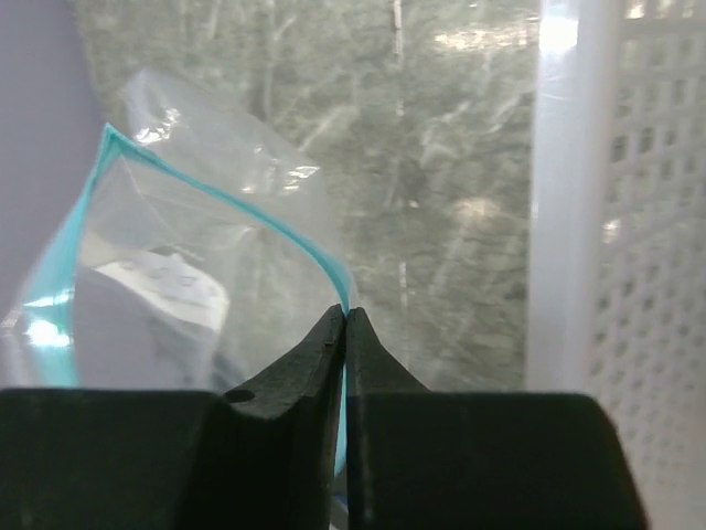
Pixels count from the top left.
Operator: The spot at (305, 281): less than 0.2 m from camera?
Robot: No
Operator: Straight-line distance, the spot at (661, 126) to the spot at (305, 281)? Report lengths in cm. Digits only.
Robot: 29.9
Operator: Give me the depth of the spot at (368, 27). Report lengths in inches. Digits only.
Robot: 9.7
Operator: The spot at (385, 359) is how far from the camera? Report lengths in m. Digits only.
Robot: 0.095
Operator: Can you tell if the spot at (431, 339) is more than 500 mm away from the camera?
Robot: No
